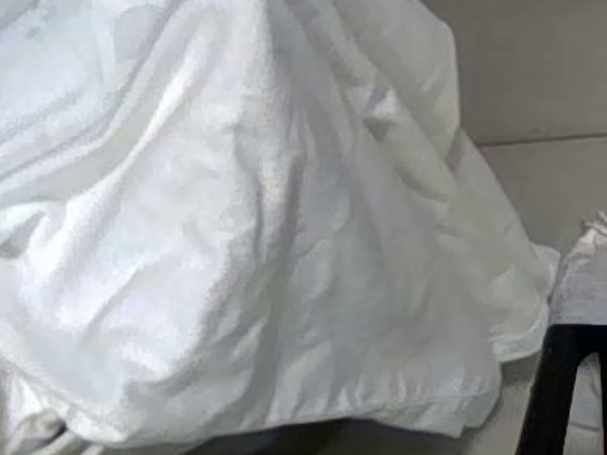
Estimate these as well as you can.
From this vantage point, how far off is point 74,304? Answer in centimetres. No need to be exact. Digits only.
38
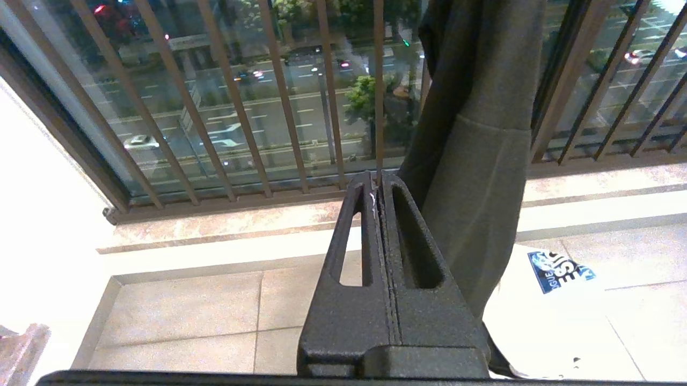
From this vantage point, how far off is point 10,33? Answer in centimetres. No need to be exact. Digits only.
81
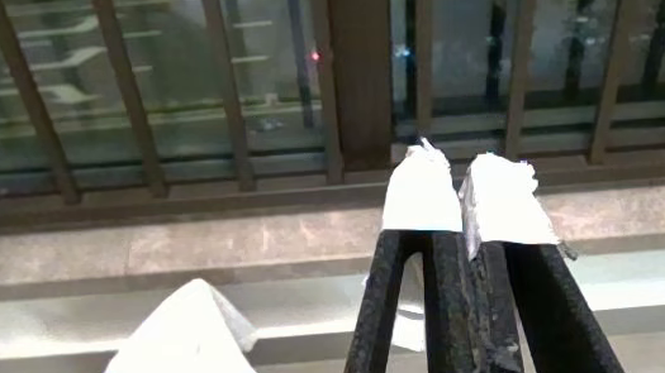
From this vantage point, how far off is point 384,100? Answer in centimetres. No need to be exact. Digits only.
112
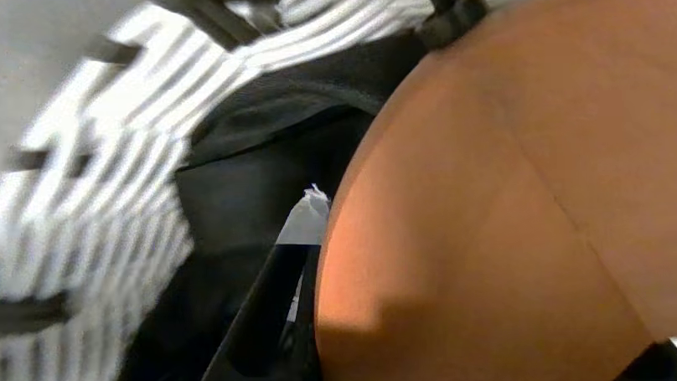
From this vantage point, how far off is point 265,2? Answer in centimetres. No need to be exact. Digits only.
12
